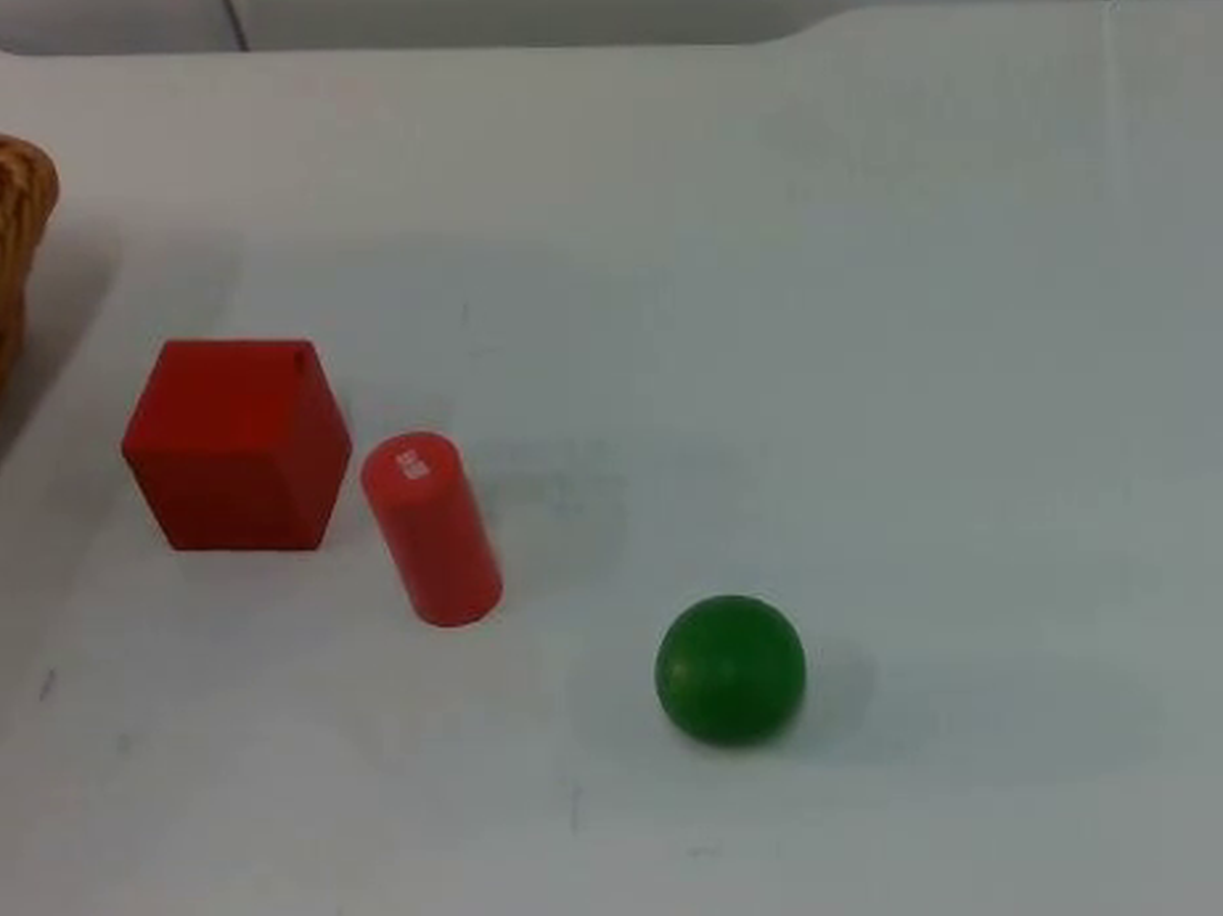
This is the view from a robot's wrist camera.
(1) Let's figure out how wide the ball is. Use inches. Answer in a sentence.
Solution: To fit around the ball, the fingers should spread 1.7 inches.
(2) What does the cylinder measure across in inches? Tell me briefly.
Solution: Width-wise, the cylinder comes in at 1.1 inches.
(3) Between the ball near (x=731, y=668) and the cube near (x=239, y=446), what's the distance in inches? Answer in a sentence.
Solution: The distance from the ball to the cube is 6.7 inches.
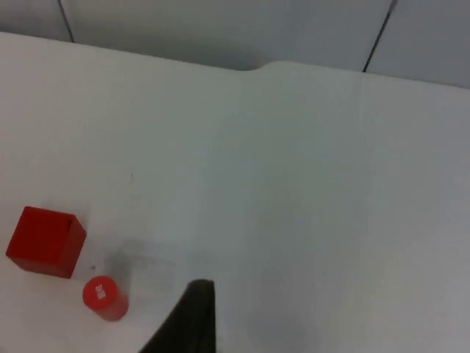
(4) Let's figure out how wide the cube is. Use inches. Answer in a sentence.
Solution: To fit around the cube, the fingers should spread 2.5 inches.
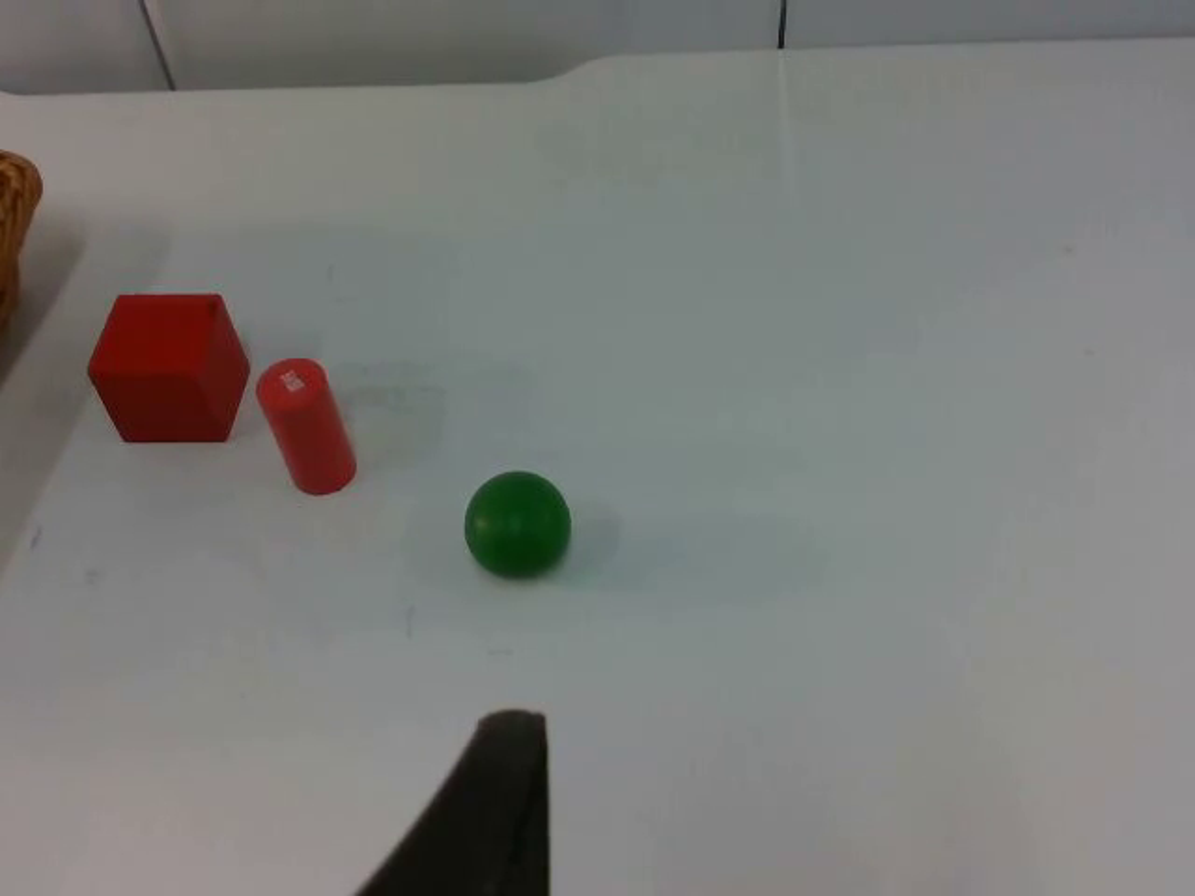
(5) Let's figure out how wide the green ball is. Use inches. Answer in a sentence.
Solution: To fit around the green ball, the fingers should spread 1.7 inches.
